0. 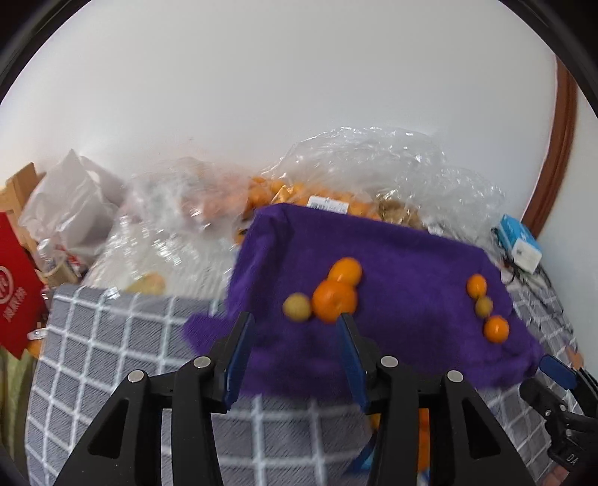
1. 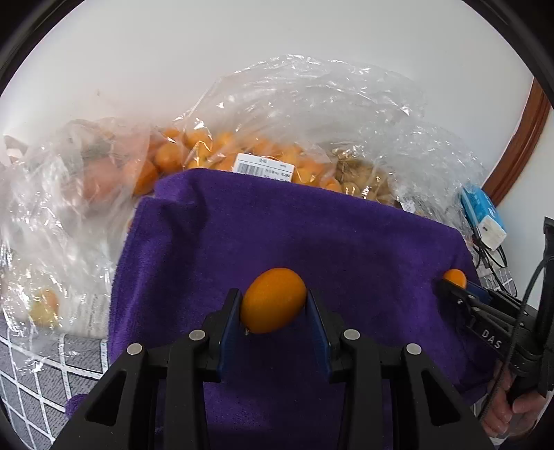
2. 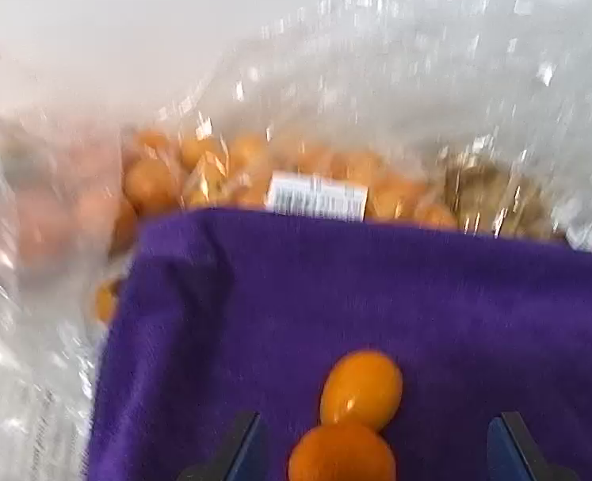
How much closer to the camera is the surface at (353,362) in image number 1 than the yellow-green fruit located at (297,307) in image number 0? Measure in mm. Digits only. 132
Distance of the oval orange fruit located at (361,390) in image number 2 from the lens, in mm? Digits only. 184
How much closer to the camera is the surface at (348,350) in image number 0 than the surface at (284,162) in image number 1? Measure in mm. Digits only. 106
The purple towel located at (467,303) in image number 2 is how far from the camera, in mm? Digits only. 258
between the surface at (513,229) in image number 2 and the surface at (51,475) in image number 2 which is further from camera surface at (513,229) in image number 2
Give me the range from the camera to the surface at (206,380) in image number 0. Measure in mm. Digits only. 68
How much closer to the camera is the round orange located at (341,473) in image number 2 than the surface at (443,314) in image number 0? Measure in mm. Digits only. 70
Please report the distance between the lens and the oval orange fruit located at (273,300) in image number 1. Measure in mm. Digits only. 106
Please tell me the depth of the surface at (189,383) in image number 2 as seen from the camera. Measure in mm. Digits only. 196
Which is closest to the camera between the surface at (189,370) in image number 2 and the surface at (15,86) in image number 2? surface at (189,370) in image number 2
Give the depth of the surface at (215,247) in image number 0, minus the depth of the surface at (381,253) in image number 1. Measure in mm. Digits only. 52
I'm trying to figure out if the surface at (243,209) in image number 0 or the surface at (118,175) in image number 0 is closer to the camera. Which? surface at (243,209) in image number 0
